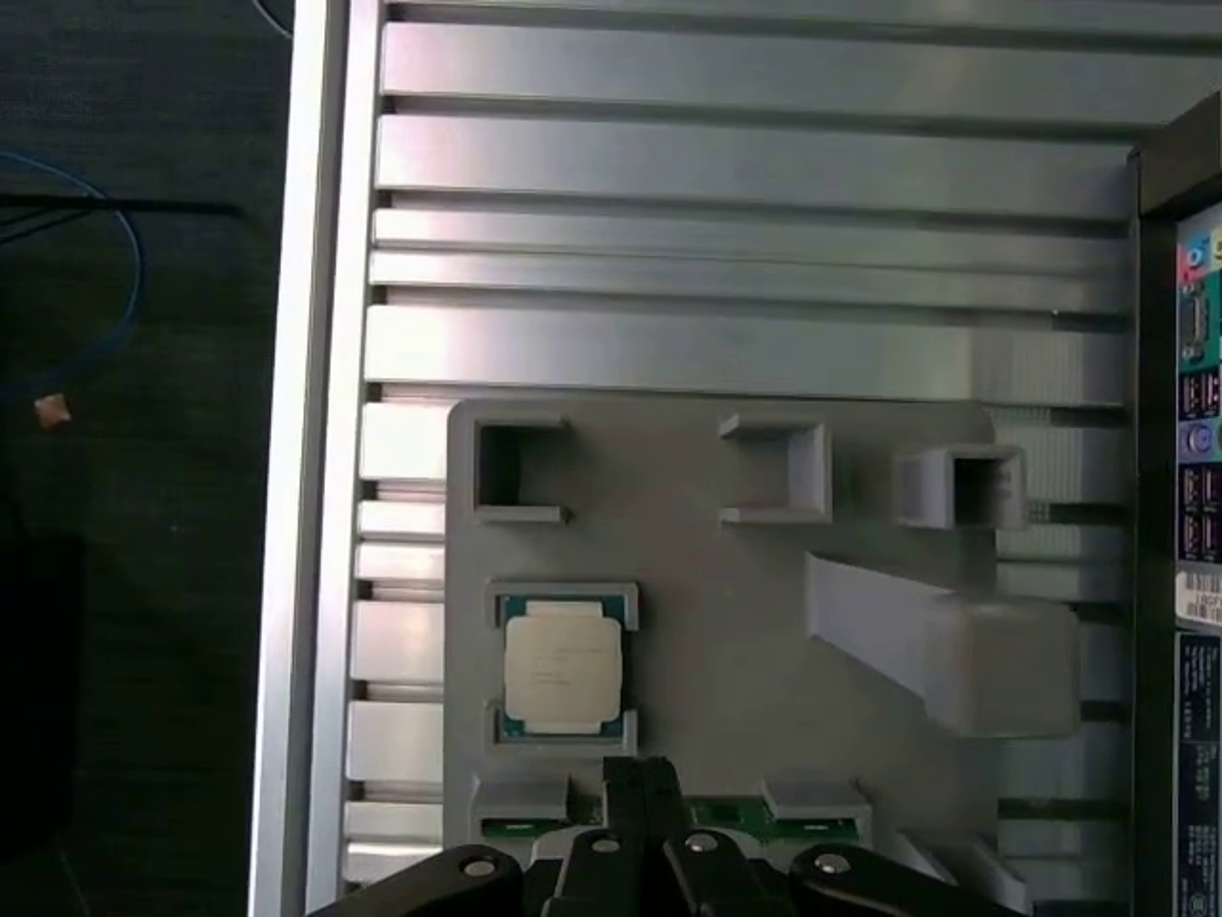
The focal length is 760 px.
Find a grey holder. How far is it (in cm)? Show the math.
Pixel: (990, 663)
Edges: (928, 711), (951, 593)
Span in pixels = √((951 − 928)² + (711 − 593)²) = 120 px
Physical span ≈ 2.7 cm
Depth = focal length × physical span ÷ span in pixels = 760 × 2.7 ÷ 120 = 17.1 cm
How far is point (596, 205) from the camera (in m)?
0.309
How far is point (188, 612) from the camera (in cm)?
114.3
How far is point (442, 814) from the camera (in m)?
0.296
